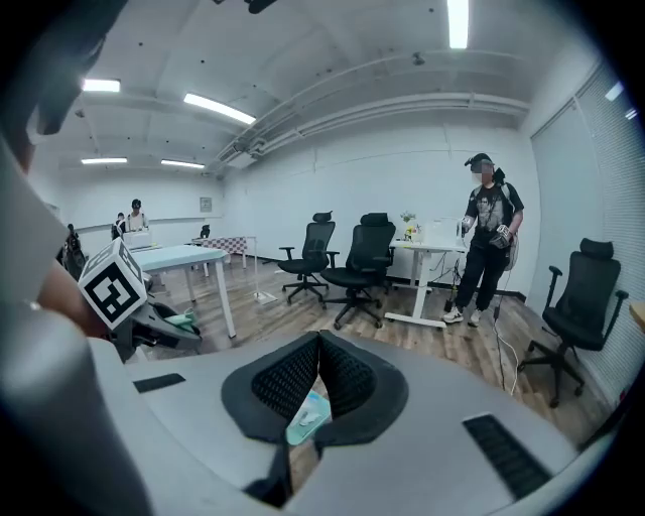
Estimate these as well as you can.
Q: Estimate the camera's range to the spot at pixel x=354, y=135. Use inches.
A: I'd say 92.4 in.
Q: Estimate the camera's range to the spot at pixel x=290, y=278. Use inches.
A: I'd say 103.3 in.
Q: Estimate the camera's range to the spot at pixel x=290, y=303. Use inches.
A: I'd say 68.8 in.
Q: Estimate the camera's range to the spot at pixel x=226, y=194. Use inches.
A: I'd say 190.8 in.
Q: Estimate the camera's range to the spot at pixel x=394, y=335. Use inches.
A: I'd say 44.7 in.
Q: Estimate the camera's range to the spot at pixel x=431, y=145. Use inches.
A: I'd say 68.5 in.
